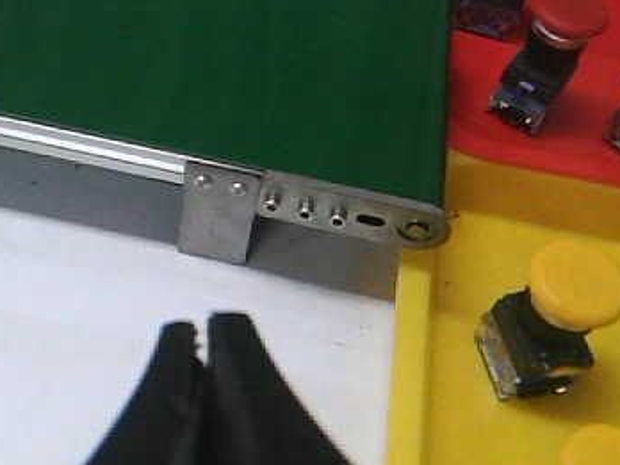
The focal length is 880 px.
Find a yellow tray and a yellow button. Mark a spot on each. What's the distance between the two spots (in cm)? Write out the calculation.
Yellow tray: pixel (471, 451), depth ≈ 36.7 cm
Yellow button: pixel (578, 284), depth ≈ 33.3 cm
Offset across the image ≈ 8.1 cm
Depth offset = 36.7 - 33.3 = 3.4 cm
Distance = sqrt(offset across the image^2 + depth offset^2) = sqrt(8.1^2 + 3.4^2) = 8.8 cm
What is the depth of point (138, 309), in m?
0.402
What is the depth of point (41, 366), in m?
0.381
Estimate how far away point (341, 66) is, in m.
0.411
